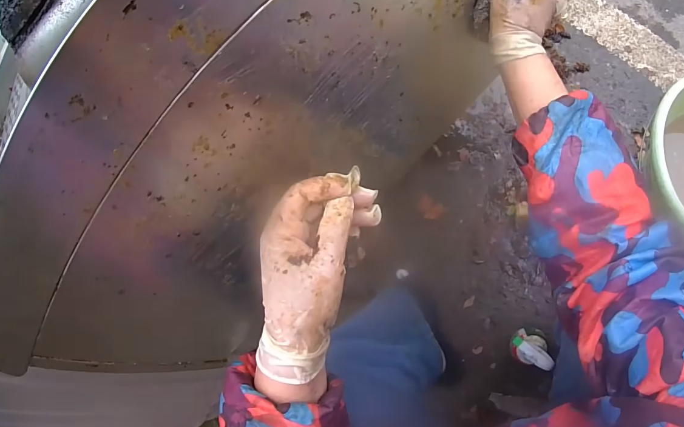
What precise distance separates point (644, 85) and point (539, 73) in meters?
0.72

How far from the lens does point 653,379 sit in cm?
15.9

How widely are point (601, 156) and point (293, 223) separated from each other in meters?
0.25

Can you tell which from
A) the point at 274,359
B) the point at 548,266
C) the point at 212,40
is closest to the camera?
the point at 212,40

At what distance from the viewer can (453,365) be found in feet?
2.40

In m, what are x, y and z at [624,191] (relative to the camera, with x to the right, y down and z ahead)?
(0.229, -0.010, 0.240)

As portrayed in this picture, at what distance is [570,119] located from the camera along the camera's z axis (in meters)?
0.26

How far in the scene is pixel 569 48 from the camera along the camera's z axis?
2.531 feet

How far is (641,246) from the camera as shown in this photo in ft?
0.73

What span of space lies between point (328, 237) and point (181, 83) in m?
0.14

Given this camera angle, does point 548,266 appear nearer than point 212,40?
No

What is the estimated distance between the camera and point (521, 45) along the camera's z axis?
265 millimetres

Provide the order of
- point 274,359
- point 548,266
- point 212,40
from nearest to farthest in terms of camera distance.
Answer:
point 212,40 → point 274,359 → point 548,266

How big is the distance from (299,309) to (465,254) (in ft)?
2.04

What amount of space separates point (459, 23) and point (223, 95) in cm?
23.3

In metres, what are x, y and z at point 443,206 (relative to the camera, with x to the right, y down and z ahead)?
(0.234, -0.014, 0.834)

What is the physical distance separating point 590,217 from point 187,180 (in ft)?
1.02

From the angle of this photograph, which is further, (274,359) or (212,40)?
(274,359)

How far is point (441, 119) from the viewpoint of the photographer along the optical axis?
1.327 feet

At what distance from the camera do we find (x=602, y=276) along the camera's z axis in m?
0.24

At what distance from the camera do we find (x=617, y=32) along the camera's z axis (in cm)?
70.5

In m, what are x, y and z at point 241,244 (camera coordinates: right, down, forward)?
(-0.094, 0.030, 0.335)
